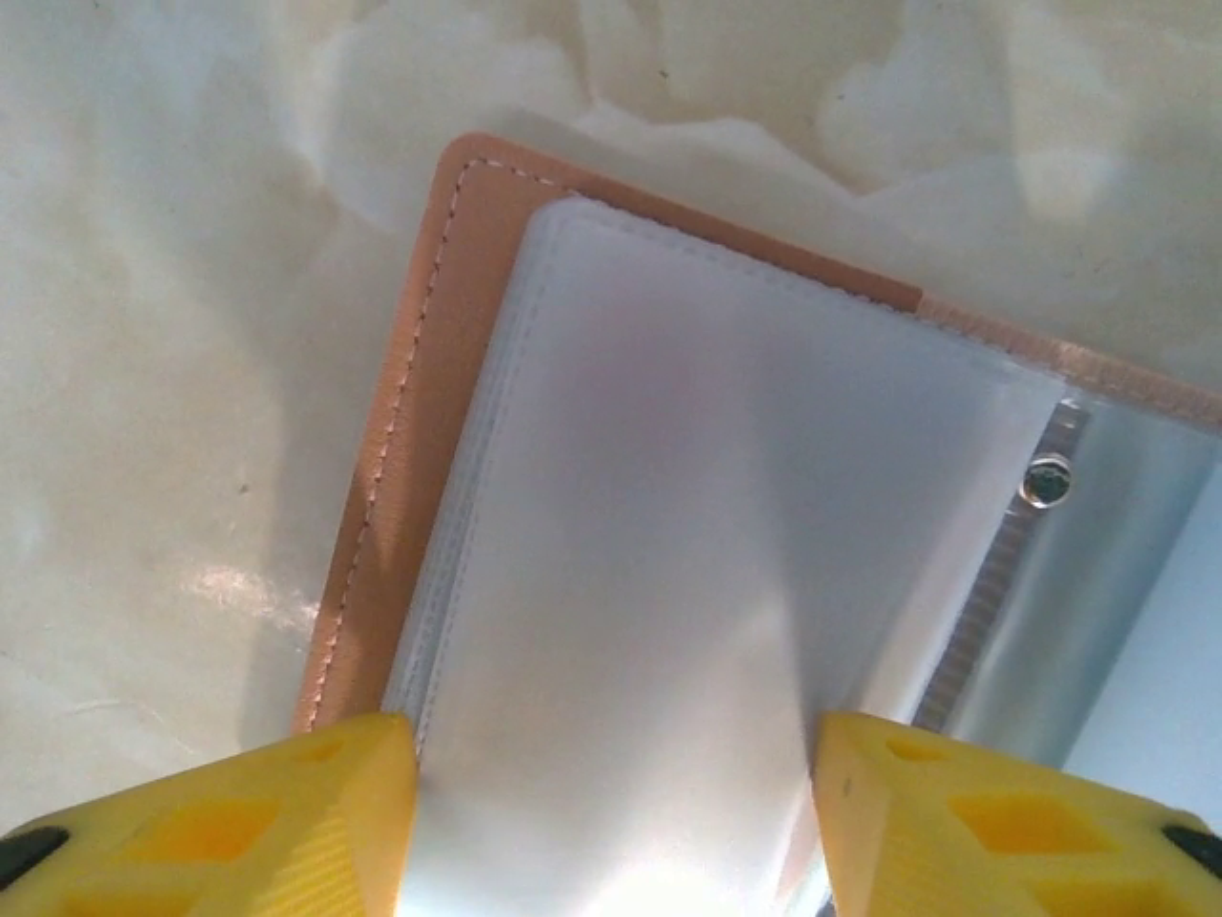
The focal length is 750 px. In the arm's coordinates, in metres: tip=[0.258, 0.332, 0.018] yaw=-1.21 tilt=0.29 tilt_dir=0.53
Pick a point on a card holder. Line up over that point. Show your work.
Card holder: pixel (386, 469)
Going straight down, the gripper lands at: (616, 750)
Error right in the image ≈ -0.029 m
Error up in the image ≈ 0.034 m
Image right, in the arm's axes = (cos(yaw), sin(yaw)) = (cos(-1.21), sin(-1.21)) = (0.353, -0.936)
Image up, in the arm's axes = (-sin(yaw), cos(yaw)) = (0.936, 0.353)
Move = error right × image right + error up × image up = -0.029 × (0.353, -0.936) + 0.034 × (0.936, 0.353) = (0.022, 0.039) m
Goal = tip + move = (0.258, 0.332) + (0.022, 0.039) = (0.280, 0.371) m
Distance to move = √(0.022² + 0.039²) = 0.045 m
Lined up before the move (within 0.02 m)? 0.045 ≥ 0.02, so no
